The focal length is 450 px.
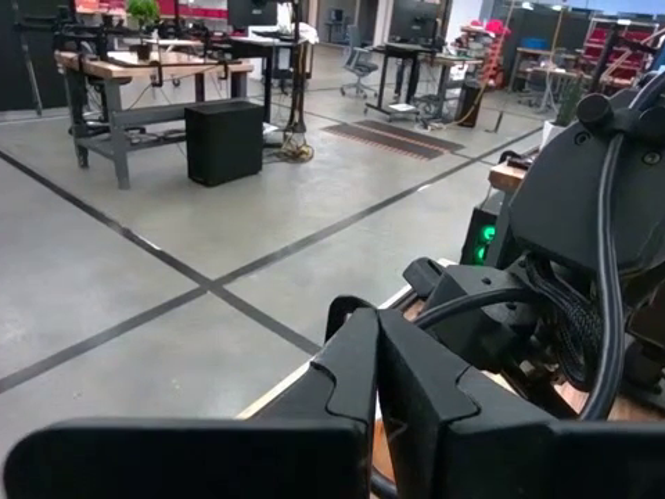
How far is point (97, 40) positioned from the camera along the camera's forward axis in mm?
3371

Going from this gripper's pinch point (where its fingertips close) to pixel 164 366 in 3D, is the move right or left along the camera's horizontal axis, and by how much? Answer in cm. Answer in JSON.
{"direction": "left", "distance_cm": 71.3}

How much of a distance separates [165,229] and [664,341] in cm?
281.5

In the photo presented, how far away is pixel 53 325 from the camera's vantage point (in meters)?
2.043

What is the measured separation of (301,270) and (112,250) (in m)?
1.117

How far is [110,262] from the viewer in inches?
100.38

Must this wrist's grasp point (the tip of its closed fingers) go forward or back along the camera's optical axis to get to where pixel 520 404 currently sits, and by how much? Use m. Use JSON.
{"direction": "back", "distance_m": 0.049}

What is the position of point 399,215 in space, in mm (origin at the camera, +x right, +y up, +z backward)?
(517, 259, -3439)

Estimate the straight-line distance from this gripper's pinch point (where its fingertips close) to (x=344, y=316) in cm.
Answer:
65.5

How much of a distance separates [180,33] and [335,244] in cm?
259.6

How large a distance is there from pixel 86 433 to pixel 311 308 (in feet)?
7.562

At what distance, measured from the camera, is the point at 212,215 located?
320.0 cm

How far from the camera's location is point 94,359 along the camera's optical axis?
188.1 cm

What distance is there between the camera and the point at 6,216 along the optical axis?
2897 millimetres

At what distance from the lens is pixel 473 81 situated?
5.464m

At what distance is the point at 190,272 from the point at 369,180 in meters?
2.015

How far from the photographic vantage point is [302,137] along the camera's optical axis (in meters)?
4.843

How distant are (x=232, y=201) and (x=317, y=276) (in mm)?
1185

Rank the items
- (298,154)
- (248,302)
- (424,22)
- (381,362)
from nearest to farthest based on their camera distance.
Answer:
(381,362), (248,302), (298,154), (424,22)

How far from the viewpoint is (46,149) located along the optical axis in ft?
13.302

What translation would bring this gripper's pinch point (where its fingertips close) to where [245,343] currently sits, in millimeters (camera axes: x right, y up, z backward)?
(-405, -406, -1936)

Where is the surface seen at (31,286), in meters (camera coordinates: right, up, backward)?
(-1.531, -0.187, -2.292)

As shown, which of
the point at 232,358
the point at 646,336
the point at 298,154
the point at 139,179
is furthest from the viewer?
the point at 298,154

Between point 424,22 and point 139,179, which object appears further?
point 424,22

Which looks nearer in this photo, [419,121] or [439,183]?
[439,183]

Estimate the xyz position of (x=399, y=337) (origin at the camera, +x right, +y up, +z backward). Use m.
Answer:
(0.013, -0.017, -0.085)
